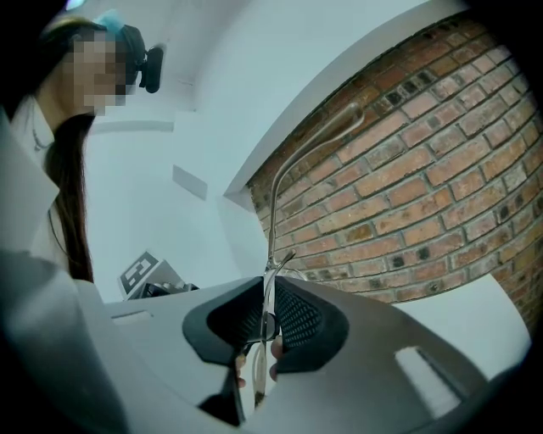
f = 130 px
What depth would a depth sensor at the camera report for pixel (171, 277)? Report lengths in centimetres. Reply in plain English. 12.3 cm.
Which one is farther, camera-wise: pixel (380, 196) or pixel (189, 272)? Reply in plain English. That would be pixel (189, 272).
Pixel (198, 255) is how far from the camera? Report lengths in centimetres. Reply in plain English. 53.2 cm from the camera.
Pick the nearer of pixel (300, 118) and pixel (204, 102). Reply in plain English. I'd say pixel (300, 118).
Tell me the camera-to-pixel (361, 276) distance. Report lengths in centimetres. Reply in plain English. About 34.7 cm.
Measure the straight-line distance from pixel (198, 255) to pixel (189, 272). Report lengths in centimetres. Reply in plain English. That's roughly 8.8 cm.
